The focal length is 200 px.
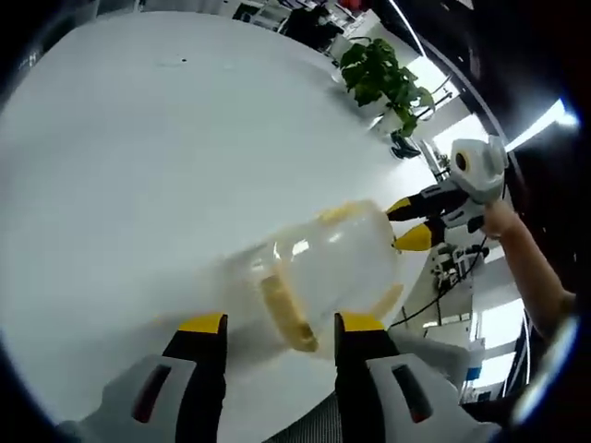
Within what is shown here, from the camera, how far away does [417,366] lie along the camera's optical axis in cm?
4.6

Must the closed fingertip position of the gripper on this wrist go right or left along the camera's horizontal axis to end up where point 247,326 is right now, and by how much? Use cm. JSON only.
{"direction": "left", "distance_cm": 3.7}

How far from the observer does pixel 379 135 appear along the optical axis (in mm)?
608

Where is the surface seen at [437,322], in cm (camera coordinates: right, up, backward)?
(256.0, -170.4, -233.7)

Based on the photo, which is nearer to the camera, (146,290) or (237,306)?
(146,290)

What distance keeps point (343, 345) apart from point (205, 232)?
15.1cm

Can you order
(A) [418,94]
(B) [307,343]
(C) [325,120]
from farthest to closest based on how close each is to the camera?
(A) [418,94] > (C) [325,120] > (B) [307,343]

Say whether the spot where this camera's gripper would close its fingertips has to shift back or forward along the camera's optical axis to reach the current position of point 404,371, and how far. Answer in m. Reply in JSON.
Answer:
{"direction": "back", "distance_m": 0.078}

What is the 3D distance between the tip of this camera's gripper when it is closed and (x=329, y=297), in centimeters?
12.4

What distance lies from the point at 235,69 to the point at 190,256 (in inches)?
14.39

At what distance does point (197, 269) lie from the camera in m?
0.157

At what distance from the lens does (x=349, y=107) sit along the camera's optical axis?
1.785ft

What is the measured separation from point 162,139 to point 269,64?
387mm

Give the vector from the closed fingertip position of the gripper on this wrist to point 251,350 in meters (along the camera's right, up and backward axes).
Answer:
(-0.033, -0.069, -0.032)

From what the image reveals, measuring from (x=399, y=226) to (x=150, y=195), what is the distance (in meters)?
0.484

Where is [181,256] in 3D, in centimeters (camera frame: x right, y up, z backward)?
(-9.6, -2.8, -15.3)

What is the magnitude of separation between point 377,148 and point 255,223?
0.508 meters

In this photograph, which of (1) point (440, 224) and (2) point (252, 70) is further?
(2) point (252, 70)

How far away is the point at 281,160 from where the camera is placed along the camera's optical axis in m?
0.265

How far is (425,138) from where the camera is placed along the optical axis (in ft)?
11.332

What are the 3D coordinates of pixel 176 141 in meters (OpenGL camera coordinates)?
(-0.129, 0.094, -0.183)

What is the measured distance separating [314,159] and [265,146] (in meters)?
0.092

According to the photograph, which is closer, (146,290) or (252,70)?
(146,290)

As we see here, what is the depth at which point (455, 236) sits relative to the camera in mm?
166

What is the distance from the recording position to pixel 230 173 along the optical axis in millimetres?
211

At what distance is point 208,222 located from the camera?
178 millimetres

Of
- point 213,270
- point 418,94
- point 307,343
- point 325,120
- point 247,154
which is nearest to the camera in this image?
point 307,343
